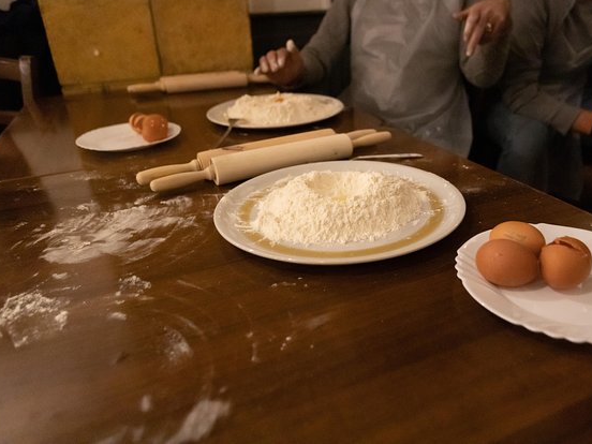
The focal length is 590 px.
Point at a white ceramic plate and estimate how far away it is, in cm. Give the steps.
Location: (341, 253)
Edge pixels: (215, 223), (463, 212)
Size in the image = √((463 - 215)² + (223 - 212)²) = 248 px
True size ≈ 27.5 cm
Distance from the camera = focal length × true size / size in the image = 590 × 27.5 / 248 = 65.4 cm
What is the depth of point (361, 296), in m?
0.564
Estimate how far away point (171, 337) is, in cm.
52.0
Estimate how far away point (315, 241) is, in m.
0.628
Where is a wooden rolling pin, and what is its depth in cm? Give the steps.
Location: (236, 148)
Edge pixels: (135, 176), (373, 129)
Size in the image = √((373 - 135)² + (176 - 129)²) = 243 px
True size ≈ 33.8 cm
Distance from the camera = focal length × true size / size in the image = 590 × 33.8 / 243 = 82.1 cm
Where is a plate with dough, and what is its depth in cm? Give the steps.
Location: (339, 212)
Edge pixels: (215, 219), (463, 206)
Size in the image = √((463 - 215)² + (219 - 206)²) = 248 px
True size ≈ 27.8 cm
Distance from the camera = focal length × true size / size in the image = 590 × 27.8 / 248 = 66.1 cm
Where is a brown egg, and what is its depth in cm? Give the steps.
Location: (506, 263)
Edge pixels: (476, 254), (538, 270)
Size in the image = √((538 - 476)² + (270 - 254)²) = 64 px
True size ≈ 5.8 cm
Distance from the camera = focal length × true size / size in the image = 590 × 5.8 / 64 = 53.5 cm
